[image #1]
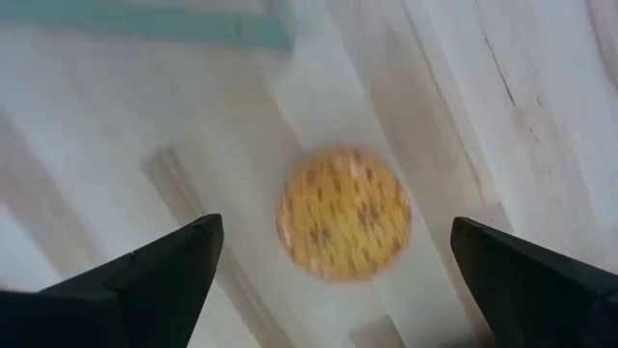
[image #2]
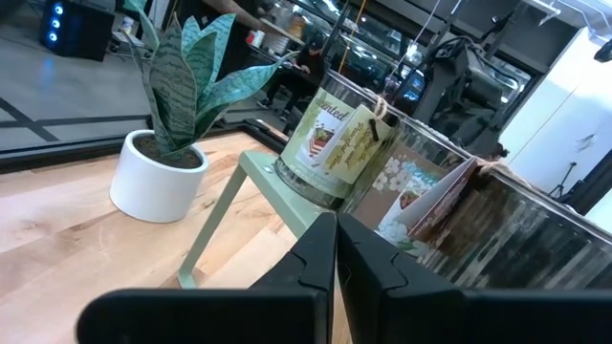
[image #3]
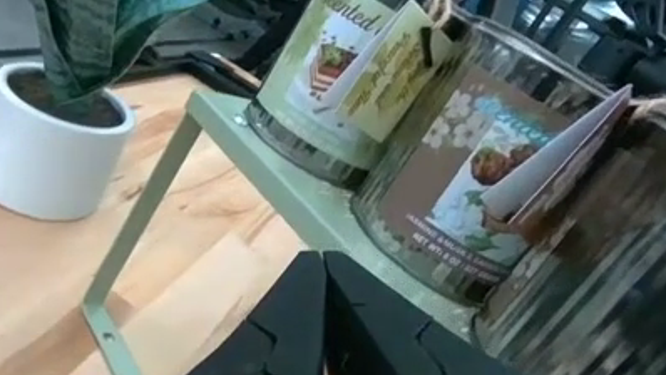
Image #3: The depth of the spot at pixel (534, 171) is 176 mm.
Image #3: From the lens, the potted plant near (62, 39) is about 307 mm away.
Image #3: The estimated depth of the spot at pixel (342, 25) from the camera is 221 mm.
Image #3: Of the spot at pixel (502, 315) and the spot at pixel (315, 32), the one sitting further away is the spot at pixel (315, 32).
